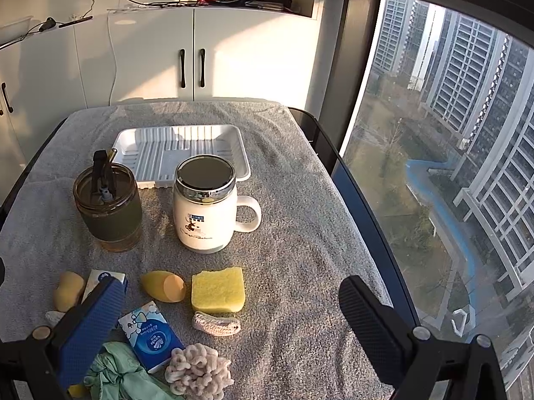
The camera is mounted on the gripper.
Operator: Can you tell me which is farther away, the yellow egg-shaped sponge at <162, 285> or the white tray?
Robot: white tray
Operator: Determine whether the thick yellow sponge block is narrower than 0.05 m. Reply YES or NO.
Robot: NO.
